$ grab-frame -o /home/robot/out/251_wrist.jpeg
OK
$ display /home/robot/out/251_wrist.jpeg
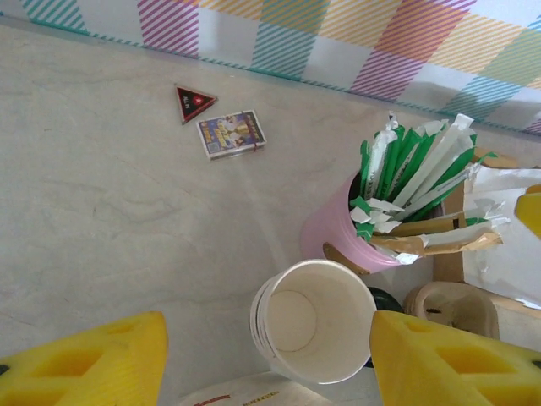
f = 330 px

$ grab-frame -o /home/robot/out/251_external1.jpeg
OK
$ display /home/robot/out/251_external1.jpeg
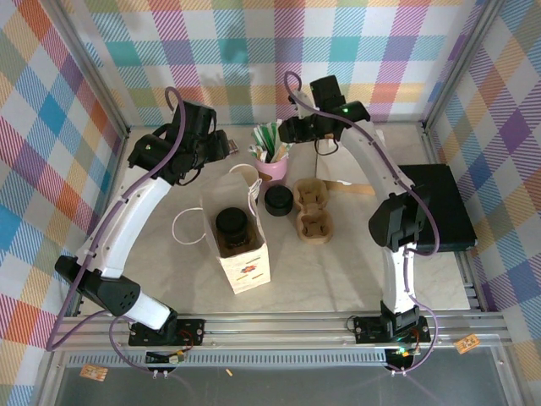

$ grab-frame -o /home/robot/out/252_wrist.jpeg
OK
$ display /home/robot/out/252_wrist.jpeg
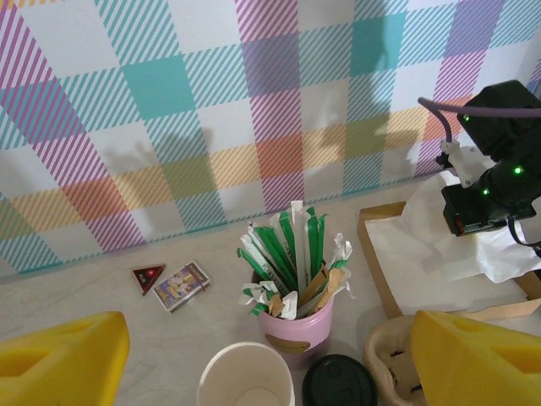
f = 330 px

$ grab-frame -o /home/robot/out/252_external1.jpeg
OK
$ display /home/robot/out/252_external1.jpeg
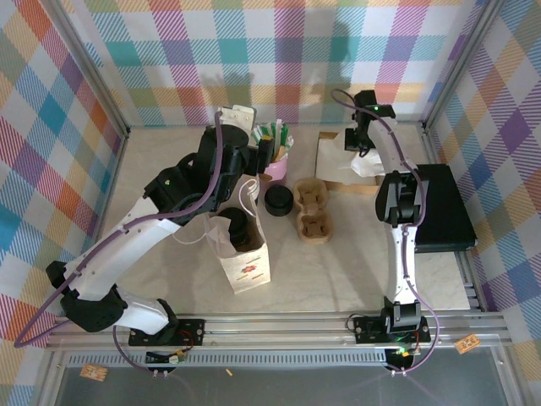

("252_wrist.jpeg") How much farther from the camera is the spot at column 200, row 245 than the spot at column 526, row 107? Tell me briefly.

Roughly 31.3 cm farther from the camera.

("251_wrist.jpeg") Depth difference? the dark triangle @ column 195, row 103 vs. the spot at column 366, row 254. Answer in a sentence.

That's about 17.8 cm.

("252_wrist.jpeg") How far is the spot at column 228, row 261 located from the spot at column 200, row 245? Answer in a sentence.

It comes to 7.5 cm.

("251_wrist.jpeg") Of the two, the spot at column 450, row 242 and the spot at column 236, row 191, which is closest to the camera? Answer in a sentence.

The spot at column 450, row 242 sits closer.

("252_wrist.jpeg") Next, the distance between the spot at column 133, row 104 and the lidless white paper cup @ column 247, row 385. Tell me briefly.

Just about 42.6 cm.

